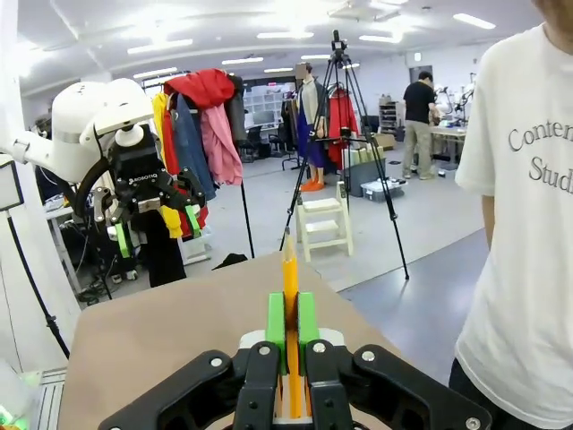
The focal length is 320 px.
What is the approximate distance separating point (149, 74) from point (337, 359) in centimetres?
630.4

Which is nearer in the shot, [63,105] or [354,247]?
[63,105]

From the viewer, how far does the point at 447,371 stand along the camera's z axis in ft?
4.789

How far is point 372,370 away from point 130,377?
56.3 centimetres

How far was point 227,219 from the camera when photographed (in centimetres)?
394.7

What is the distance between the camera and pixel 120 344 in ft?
1.933

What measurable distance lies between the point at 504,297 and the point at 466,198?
3807mm

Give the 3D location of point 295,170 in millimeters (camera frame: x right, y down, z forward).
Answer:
(143, -957, 5788)

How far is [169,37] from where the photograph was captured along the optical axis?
4.137 m

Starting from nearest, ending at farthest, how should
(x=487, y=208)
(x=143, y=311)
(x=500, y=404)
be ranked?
(x=500, y=404) < (x=487, y=208) < (x=143, y=311)

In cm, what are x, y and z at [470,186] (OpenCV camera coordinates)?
(36.1, -7.3, 56.8)

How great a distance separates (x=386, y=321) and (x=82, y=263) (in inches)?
117.36

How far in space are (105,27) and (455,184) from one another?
5.246 meters

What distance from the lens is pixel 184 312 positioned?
687 mm

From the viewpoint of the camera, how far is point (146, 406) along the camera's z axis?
3.12 inches

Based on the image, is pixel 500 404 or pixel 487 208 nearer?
pixel 500 404

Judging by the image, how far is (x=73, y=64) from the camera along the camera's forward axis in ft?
11.933

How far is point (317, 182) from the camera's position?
15.742 ft

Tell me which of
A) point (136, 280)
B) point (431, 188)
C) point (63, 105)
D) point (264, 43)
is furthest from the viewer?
point (264, 43)

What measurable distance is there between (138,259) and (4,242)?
174.8 cm

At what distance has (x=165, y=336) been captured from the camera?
2.007ft

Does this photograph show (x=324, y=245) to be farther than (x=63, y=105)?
Yes

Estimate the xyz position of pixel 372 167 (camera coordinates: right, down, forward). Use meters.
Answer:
(1.149, -0.758, 4.261)
